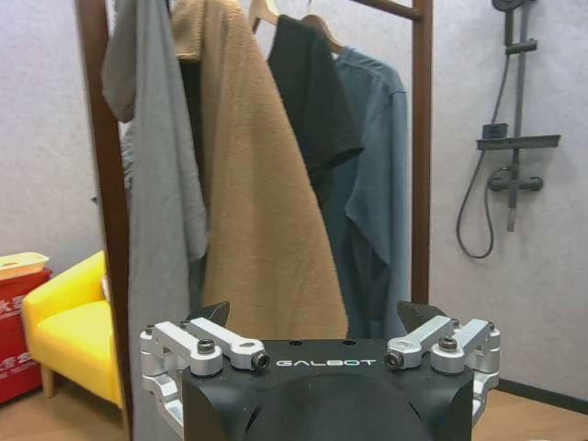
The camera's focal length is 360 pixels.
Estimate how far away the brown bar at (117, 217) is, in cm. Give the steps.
Actual size ≈ 3.1 cm
Edges: (103, 219), (126, 217)
Size in pixels = √((126 - 103)² + (219 - 217)²) = 23 px
Distance = focal length × actual size / size in pixels = 360 × 3.1 / 23 = 48.5 cm
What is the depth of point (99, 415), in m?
1.52
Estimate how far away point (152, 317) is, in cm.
35.9
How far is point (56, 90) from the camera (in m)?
1.82
